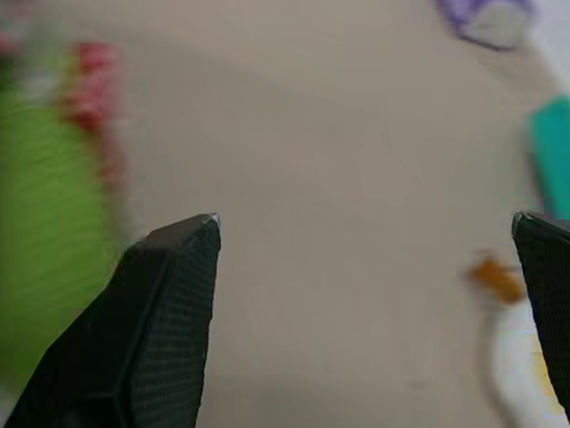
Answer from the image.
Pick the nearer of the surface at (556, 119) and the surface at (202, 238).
The surface at (202, 238)
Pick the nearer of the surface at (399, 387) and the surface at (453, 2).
The surface at (399, 387)
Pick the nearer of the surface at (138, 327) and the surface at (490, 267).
The surface at (138, 327)
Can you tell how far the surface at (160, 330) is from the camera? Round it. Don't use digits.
Seven centimetres
